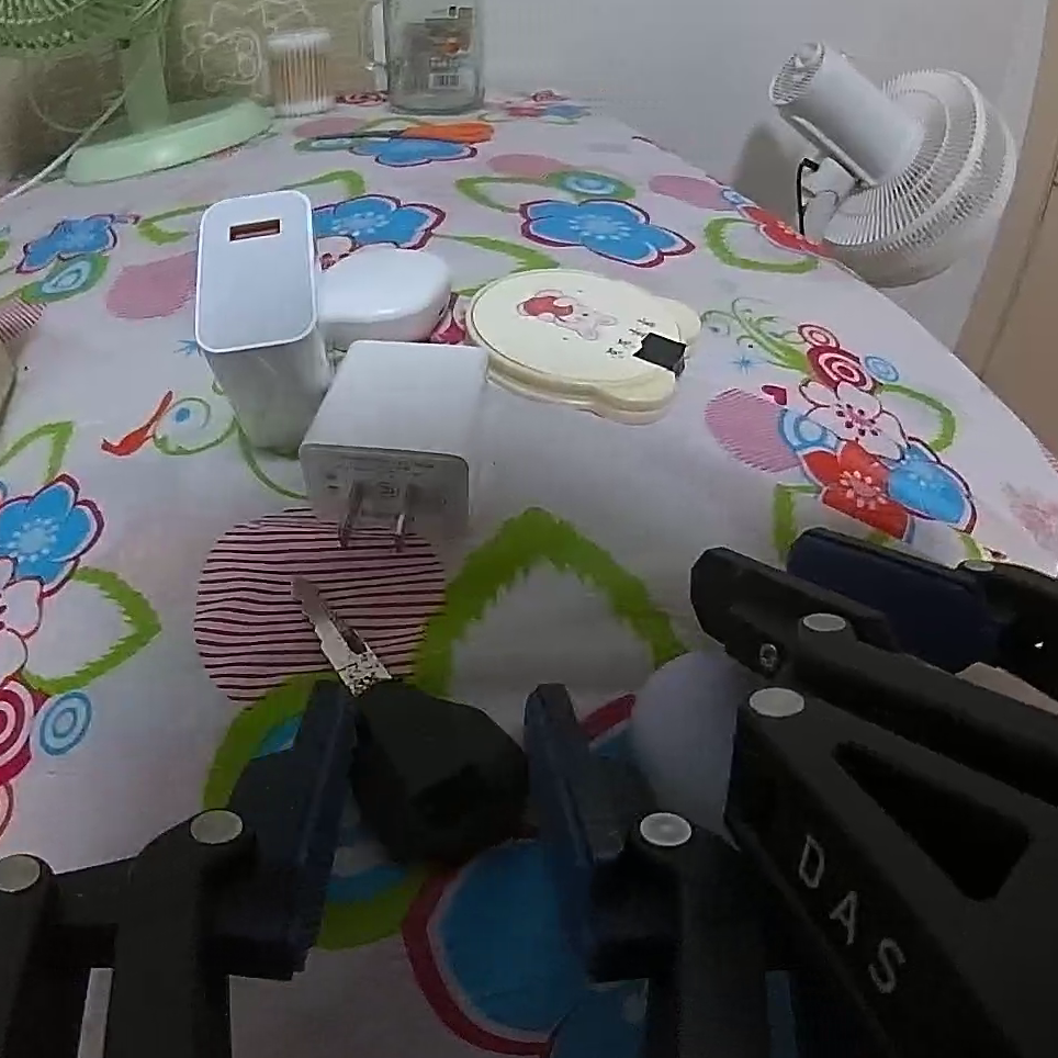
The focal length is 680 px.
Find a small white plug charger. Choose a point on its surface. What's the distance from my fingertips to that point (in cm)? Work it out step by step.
Where the fingertips would meet: at (430, 702), depth ≈ 13.1 cm
Small white plug charger: at (391, 446), depth ≈ 15.0 cm
Forward = object depth - fingertip depth = 15.0 - 13.1 = 1.9 cm
Right of the fingertips ≈ -0.9 cm
Down from the fingertips ≈ -5.3 cm
Total distance = √(forward² + right² + down²) = √(1.9² + (-0.9)² + (-5.3)²) = 5.7 cm
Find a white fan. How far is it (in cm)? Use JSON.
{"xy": [915, 178], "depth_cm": 48.2}
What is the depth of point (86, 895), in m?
0.068
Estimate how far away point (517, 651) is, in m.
0.140
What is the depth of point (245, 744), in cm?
12.7
